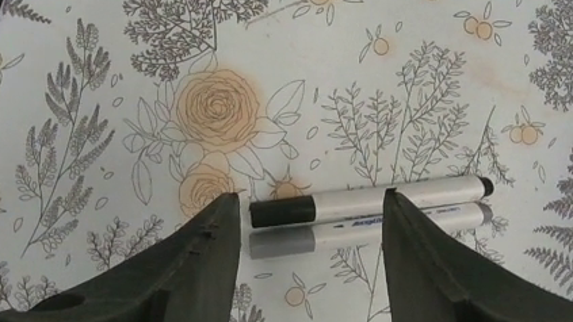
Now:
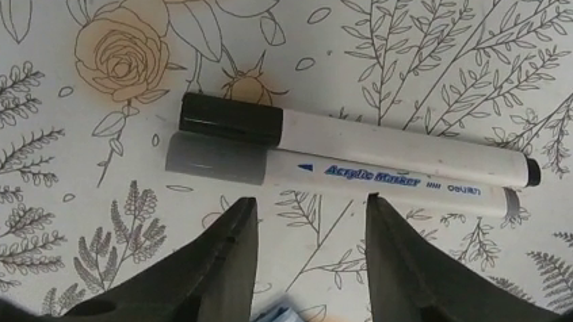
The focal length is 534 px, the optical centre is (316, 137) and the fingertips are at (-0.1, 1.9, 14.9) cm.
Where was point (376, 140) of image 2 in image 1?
[376, 195]
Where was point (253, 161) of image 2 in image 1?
[305, 235]
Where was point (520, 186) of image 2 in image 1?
[482, 195]
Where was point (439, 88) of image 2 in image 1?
[401, 152]
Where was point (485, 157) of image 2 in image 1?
[450, 183]
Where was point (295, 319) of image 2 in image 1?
out of view
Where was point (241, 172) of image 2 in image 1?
[299, 247]
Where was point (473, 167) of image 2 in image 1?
[444, 190]
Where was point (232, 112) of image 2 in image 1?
[281, 206]
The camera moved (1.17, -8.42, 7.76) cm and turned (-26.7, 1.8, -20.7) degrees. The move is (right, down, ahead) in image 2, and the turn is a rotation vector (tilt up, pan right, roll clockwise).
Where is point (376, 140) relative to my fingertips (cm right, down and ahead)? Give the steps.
Same point in image 1: (376, 195)
Lens distortion: small
Corrected for the turn = (376, 195) rotated by (26.7, -1.8, 20.7) degrees = (383, -41)
Disparity in y = -41 - 140 = -181 px
Pixels from centre = -41 - 137 = -178 px
Depth = (focal length * move down - pixels from centre * move ahead) / disparity = (534 * (-8.42) - (-178) * 7.76) / (-181) = (-4496.28 - (-1381.28)) / (-181) = -3115 / (-181) = 17.2 cm
Right of the camera = (x - centre x) * depth / focal length = (376 - 316) * 17.2 / 534 = 1.9 cm
Down from the camera = (y - centre y) * depth / focal length = (140 - 137) * 17.2 / 534 = 0.1 cm
From the fingertips = (right, down, depth) - fingertips = (1.9, 0.1, 17.2) - (-0.1, 1.9, 14.9) = (2.0, -1.8, 2.3) cm
Between the fingers? no
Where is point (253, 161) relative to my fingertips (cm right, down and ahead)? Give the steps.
Same point in image 1: (305, 235)
Lens distortion: small
Corrected for the turn = (305, 235) rotated by (26.7, -1.8, 20.7) degrees = (299, -28)
Disparity in y = -28 - 161 = -189 px
Pixels from centre = -28 - 137 = -165 px
Depth = (focal length * move down - pixels from centre * move ahead) / disparity = (534 * (-8.42) - (-165) * 7.76) / (-189) = (-4496.28 - (-1280.4)) / (-189) = -3215.88 / (-189) = 17.0 cm
Right of the camera = (x - centre x) * depth / focal length = (253 - 316) * 17.0 / 534 = -2.0 cm
Down from the camera = (y - centre y) * depth / focal length = (161 - 137) * 17.0 / 534 = 0.8 cm
From the fingertips = (right, down, depth) - fingertips = (-2.0, 0.8, 17.0) - (-0.1, 1.9, 14.9) = (-1.9, -1.1, 2.1) cm
Between the fingers? no
